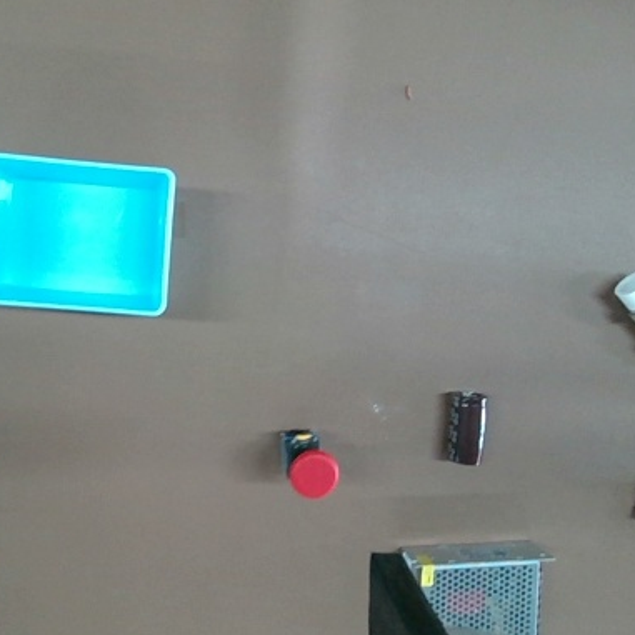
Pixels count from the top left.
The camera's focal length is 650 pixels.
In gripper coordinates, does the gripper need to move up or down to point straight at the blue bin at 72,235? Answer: up
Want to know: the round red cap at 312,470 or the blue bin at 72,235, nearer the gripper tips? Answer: the round red cap
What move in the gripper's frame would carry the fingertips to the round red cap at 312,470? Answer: 0.079 m right, 0.079 m down, 0.334 m forward
